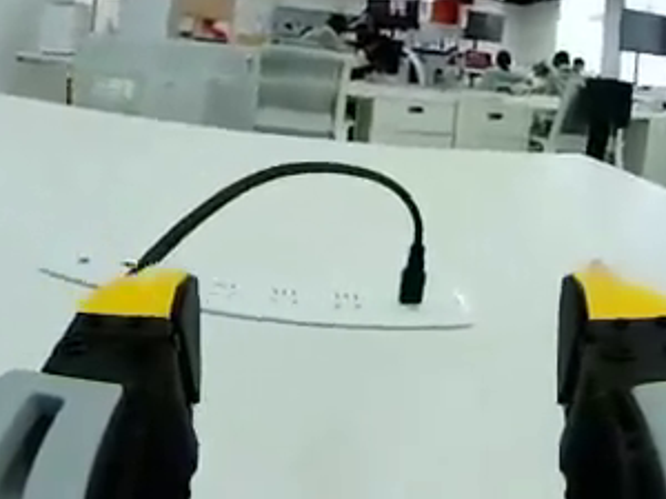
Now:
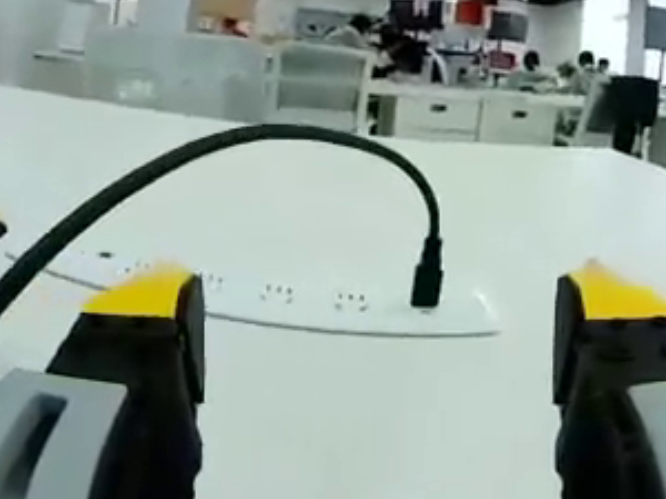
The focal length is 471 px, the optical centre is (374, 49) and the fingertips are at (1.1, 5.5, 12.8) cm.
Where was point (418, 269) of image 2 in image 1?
[404, 272]
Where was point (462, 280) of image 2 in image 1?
[444, 281]
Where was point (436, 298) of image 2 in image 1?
[420, 296]
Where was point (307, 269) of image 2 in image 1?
[299, 270]
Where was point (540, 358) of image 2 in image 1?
[542, 358]
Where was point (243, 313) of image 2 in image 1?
[239, 310]
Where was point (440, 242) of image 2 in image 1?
[423, 248]
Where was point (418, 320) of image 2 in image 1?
[403, 315]
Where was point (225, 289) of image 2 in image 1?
[236, 294]
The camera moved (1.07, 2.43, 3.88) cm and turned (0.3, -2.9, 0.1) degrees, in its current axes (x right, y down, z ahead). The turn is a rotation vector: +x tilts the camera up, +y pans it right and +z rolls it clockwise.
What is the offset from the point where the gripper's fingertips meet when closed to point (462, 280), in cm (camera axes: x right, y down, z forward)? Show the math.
In image 1: (444, 281)
Lens distortion: too large to triangulate
Depth ≈ 29.4 cm
Right of the camera ≈ 6.1 cm
Down from the camera ≈ 16.0 cm
From the fingertips = (right, down, depth) − fingertips = (6.1, 16.0, 29.4) − (1.1, 5.5, 12.8) = (5.0, 10.5, 16.6) cm
If I closed now, would that point be between the fingertips? no
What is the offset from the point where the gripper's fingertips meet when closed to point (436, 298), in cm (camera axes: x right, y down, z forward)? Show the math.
In image 1: (420, 296)
Lens distortion: too large to triangulate
Depth ≈ 24.6 cm
Right of the camera ≈ 3.6 cm
Down from the camera ≈ 14.5 cm
From the fingertips = (right, down, depth) − fingertips = (3.6, 14.5, 24.6) − (1.1, 5.5, 12.8) = (2.5, 9.0, 11.8) cm
If I closed now, would that point be between the fingertips? no
